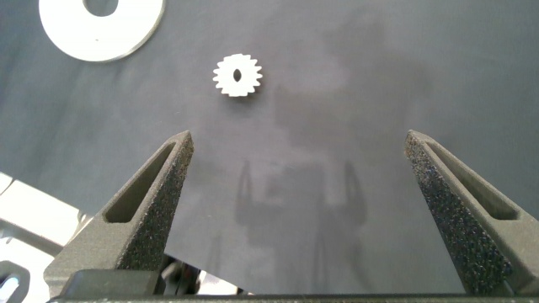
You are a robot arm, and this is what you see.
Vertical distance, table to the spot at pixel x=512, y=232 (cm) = 20.5
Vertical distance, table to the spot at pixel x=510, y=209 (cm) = 19.6
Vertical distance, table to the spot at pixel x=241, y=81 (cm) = 2.4
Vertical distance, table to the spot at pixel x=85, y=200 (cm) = 0.0
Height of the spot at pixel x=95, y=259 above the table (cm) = 22.1
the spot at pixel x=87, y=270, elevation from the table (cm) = 22.4
